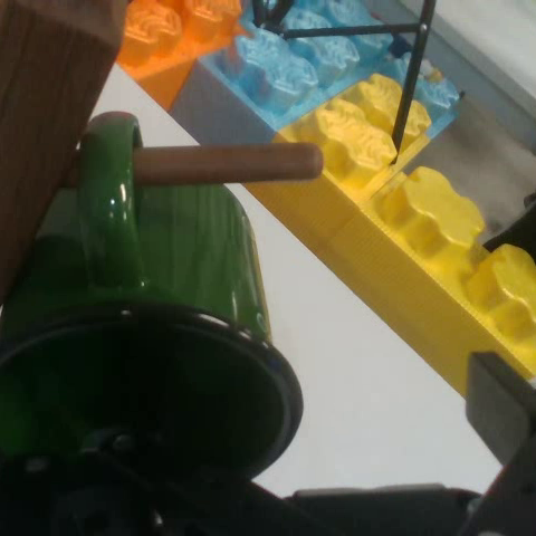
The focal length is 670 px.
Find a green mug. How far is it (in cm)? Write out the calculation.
Pixel: (161, 265)
Opposite edges: (21, 271), (302, 403)
Size in the image = sqrt((302 - 21)**2 + (403 - 271)**2) = 310 px
Actual size ~ 8.2 cm
Depth = focal length * actual size / size in the image = 670 * 8.2 / 310 = 17.7 cm
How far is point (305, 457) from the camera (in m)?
0.485
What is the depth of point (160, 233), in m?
0.176
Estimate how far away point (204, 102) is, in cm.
93.5
